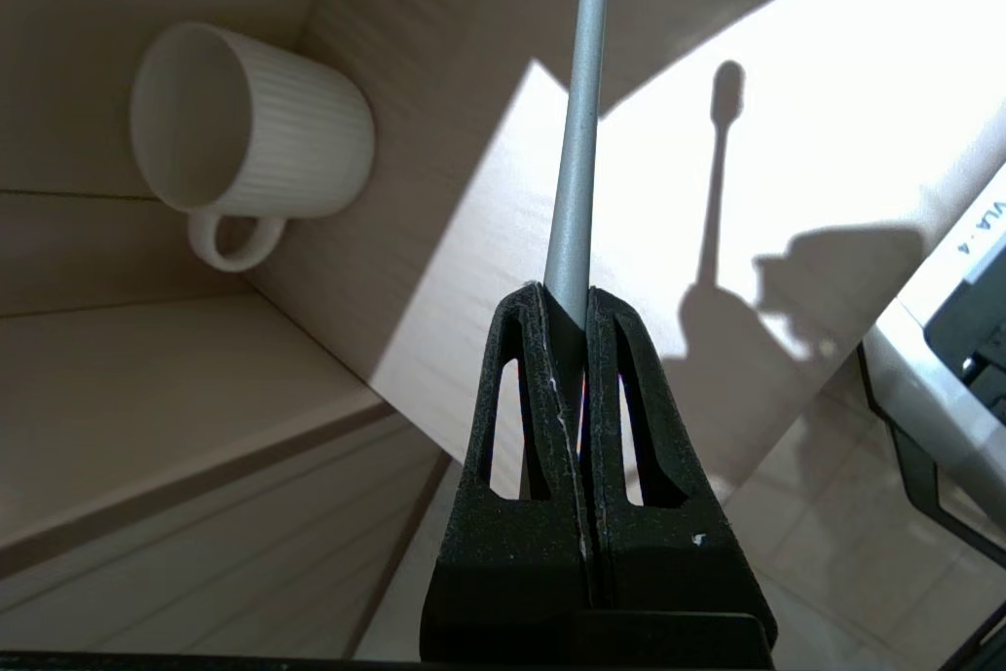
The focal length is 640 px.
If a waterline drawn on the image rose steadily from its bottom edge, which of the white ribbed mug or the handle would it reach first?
the handle
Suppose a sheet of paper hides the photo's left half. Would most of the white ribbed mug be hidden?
yes
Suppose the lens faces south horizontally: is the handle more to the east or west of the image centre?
east
